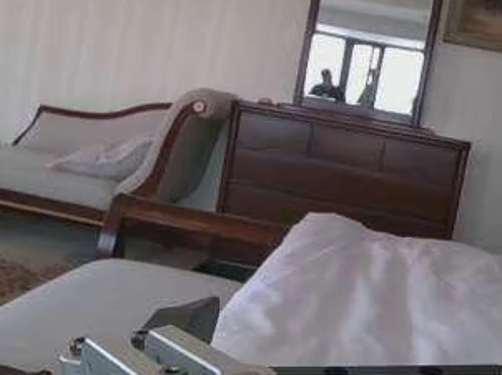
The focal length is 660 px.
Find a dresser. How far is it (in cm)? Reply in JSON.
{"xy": [296, 160], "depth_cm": 311.2}
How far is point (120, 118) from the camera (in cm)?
347.2
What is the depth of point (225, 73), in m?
3.574
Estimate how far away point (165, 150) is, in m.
2.879
